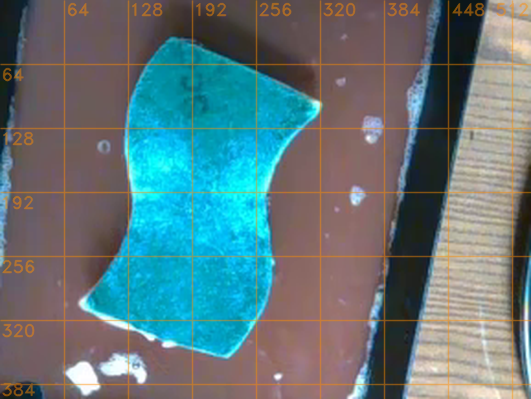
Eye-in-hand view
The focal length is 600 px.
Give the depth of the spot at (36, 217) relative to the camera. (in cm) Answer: Around 25.8 centimetres.
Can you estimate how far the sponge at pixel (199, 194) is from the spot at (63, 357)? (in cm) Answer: Looks like 9.9 centimetres.
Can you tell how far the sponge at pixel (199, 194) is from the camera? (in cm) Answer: Around 24.0 centimetres.
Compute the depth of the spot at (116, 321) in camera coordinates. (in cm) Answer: Approximately 24.8 centimetres.
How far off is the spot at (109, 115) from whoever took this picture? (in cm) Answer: 25.6 centimetres or so.
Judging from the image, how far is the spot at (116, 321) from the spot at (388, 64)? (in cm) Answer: Around 16.1 centimetres.
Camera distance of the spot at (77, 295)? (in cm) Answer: Depth: 26.3 centimetres.
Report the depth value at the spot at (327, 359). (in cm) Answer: I'd estimate 27.9 centimetres.
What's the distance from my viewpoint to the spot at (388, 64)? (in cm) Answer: The spot at (388, 64) sits about 26.6 centimetres away.
